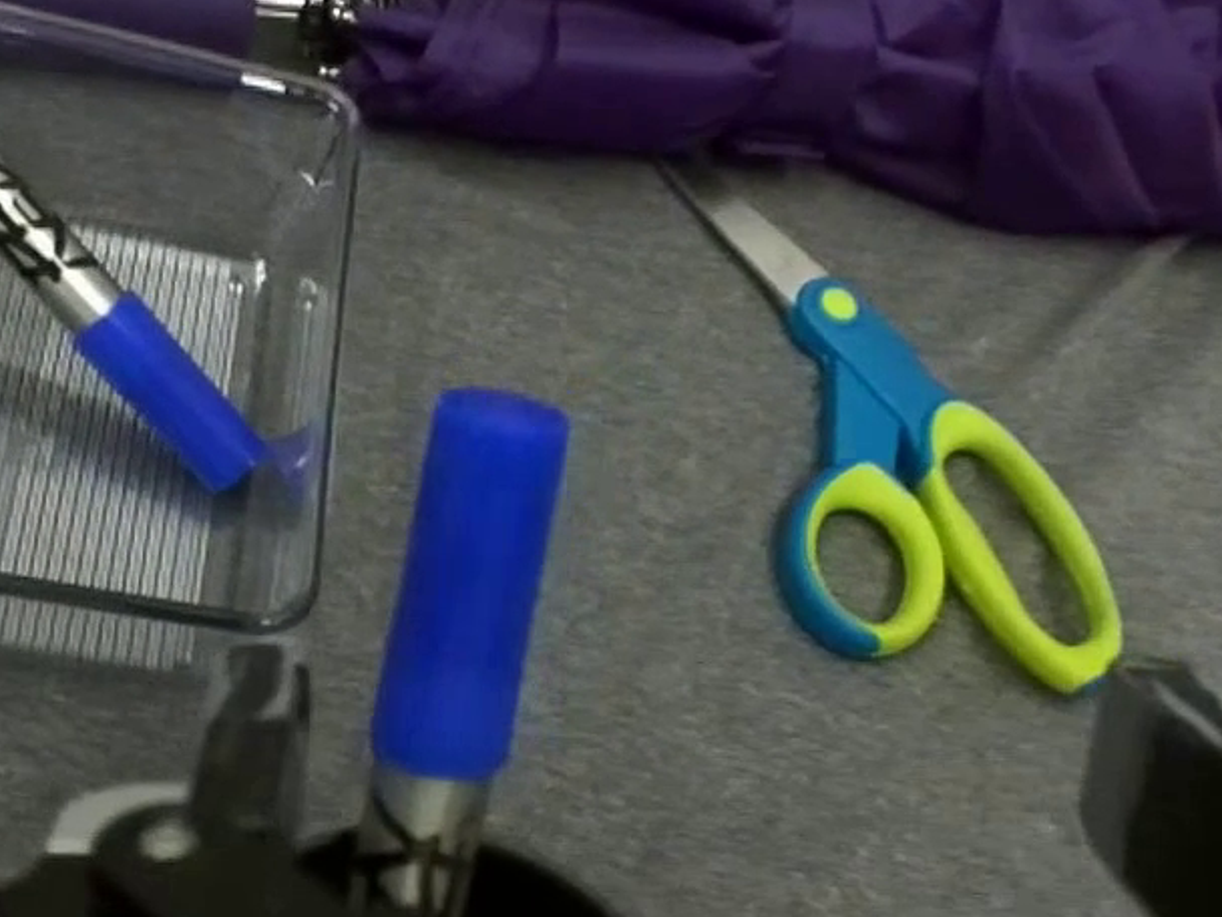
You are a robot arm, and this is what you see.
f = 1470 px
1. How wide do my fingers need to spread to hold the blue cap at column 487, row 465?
0.6 inches
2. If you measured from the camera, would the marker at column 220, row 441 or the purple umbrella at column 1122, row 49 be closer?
the marker
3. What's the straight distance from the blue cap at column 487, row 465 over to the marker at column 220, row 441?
6.6 inches
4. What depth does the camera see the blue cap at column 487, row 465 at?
6.2 inches
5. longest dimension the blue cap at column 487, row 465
1.7 inches
